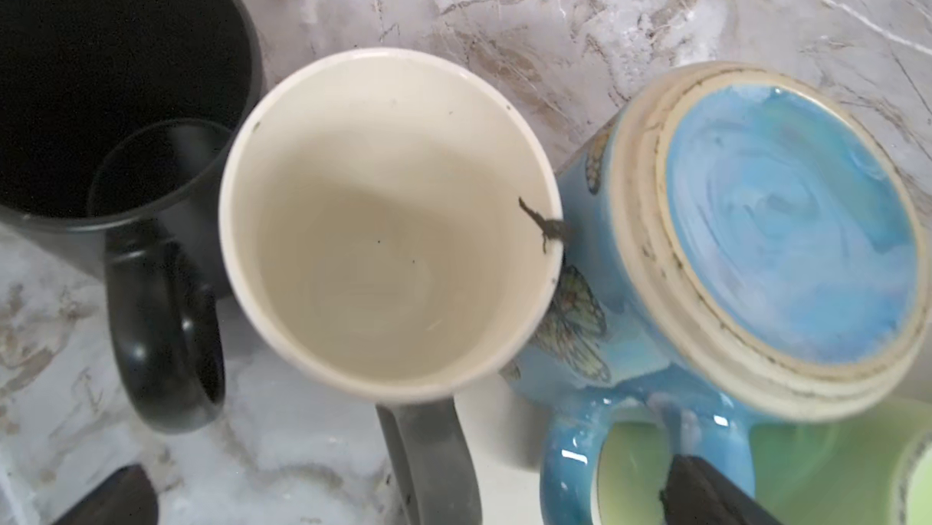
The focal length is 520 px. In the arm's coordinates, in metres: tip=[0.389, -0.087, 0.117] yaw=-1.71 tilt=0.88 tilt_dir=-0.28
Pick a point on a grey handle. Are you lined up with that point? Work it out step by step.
Grey handle: pixel (433, 479)
Going straight down, the gripper lands at: (397, 478)
Offset right in the image ~ 0.008 m
Offset up in the image ~ 0.000 m
Image right, in the arm's axes = (cos(yaw), sin(yaw)) = (cos(-1.71), sin(-1.71)) = (-0.139, -0.990)
Image up, in the arm's axes = (-sin(yaw), cos(yaw)) = (0.990, -0.139)
Move = offset right * image right + offset up * image up = 0.008 * (-0.139, -0.990) + 0.000 * (0.990, -0.139) = (-0.001, -0.008) m
Goal = tip + move = (0.389, -0.087) + (-0.001, -0.008) = (0.388, -0.095) m
Length of the move = sqrt((-0.001)**2 + (-0.008)**2) = 0.008 m
Lined up (within 0.02 m)? 0.008 < 0.02, so yes
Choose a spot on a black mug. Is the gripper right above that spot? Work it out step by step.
Black mug: pixel (76, 67)
Going straight down, the gripper lands at: (397, 478)
Offset right in the image ~ -0.099 m
Offset up in the image ~ 0.107 m
Image right, in the arm's axes = (cos(yaw), sin(yaw)) = (cos(-1.71), sin(-1.71)) = (-0.139, -0.990)
Image up, in the arm's axes = (-sin(yaw), cos(yaw)) = (0.990, -0.139)
Move = offset right * image right + offset up * image up = -0.099 * (-0.139, -0.990) + 0.107 * (0.990, -0.139) = (0.120, 0.083) m
Goal = tip + move = (0.389, -0.087) + (0.120, 0.083) = (0.509, -0.004) m
Length of the move = sqrt(0.120**2 + 0.083**2) = 0.146 m
Lined up (within 0.02 m)? 0.146 >= 0.02, so no
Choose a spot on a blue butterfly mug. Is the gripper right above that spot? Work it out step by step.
Blue butterfly mug: pixel (785, 229)
Going straight down, the gripper lands at: (397, 478)
Offset right in the image ~ 0.083 m
Offset up in the image ~ 0.049 m
Image right, in the arm's axes = (cos(yaw), sin(yaw)) = (cos(-1.71), sin(-1.71)) = (-0.139, -0.990)
Image up, in the arm's axes = (-sin(yaw), cos(yaw)) = (0.990, -0.139)
Move = offset right * image right + offset up * image up = 0.083 * (-0.139, -0.990) + 0.049 * (0.990, -0.139) = (0.037, -0.089) m
Goal = tip + move = (0.389, -0.087) + (0.037, -0.089) = (0.426, -0.176) m
Length of the move = sqrt(0.037**2 + (-0.089)**2) = 0.096 m
Lined up (within 0.02 m)? 0.096 >= 0.02, so no
